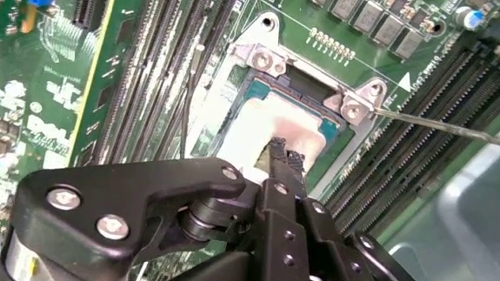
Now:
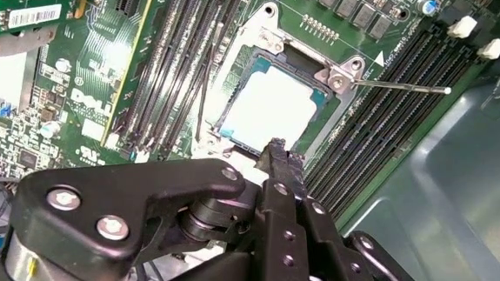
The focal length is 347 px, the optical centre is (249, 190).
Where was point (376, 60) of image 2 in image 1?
[400, 84]
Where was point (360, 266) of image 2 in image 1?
on the gripper
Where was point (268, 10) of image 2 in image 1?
[266, 22]
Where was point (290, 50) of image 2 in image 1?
[294, 72]
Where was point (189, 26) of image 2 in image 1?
[167, 42]
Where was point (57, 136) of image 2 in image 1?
[15, 170]
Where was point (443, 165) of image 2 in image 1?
[483, 214]
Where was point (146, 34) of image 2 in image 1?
[109, 54]
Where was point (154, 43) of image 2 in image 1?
[123, 64]
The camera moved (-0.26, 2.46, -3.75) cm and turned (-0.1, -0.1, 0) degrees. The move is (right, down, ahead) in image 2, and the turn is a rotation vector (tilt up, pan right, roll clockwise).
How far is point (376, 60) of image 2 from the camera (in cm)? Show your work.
In image 1: (400, 84)
Lens distortion: small
Corrected for the turn = (400, 84) rotated by (0.1, 0.1, 0) degrees = (401, 83)
Shift in x = 401 - 376 = 25 px
Pixels from centre = 401 - 249 = 152 px
Depth = (focal length · move right - pixels from centre · move ahead) / shift = (347 · (-0.26) - 152 · (-3.75)) / 25 = (-90.22 - (-570)) / 25 = 479.78 / 25 = 19.2 cm
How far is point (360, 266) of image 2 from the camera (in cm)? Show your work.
In image 1: it moves with the camera, so can't triangulate
Estimated depth ≈ 9.5 cm
